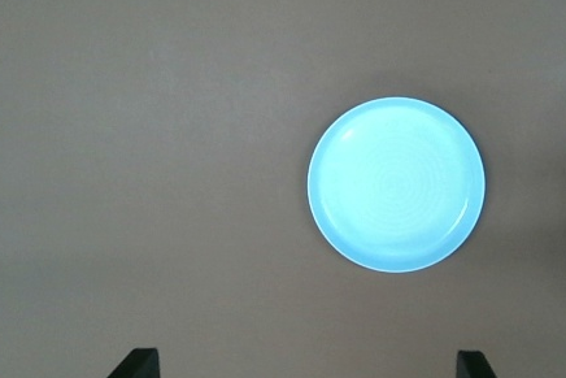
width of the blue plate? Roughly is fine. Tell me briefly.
Roughly 186 millimeters.

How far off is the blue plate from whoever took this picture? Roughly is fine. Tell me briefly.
Roughly 545 millimeters from the viewpoint.

